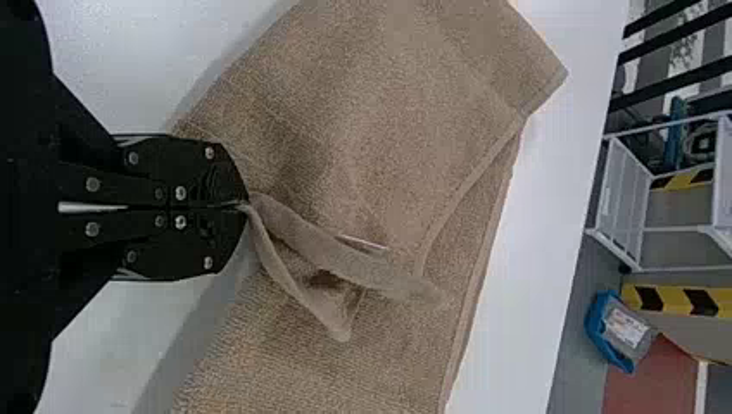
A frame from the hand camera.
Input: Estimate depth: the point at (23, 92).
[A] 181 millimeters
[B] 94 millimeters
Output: [B] 94 millimeters
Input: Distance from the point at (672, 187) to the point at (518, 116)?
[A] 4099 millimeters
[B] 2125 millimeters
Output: [B] 2125 millimeters
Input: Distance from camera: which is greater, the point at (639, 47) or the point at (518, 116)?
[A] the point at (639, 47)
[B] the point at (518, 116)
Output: [A] the point at (639, 47)
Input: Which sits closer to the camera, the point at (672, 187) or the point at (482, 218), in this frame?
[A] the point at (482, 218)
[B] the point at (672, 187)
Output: [A] the point at (482, 218)
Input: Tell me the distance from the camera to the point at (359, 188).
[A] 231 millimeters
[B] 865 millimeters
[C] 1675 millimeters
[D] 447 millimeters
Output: [A] 231 millimeters
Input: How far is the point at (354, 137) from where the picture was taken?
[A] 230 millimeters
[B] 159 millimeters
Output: [A] 230 millimeters
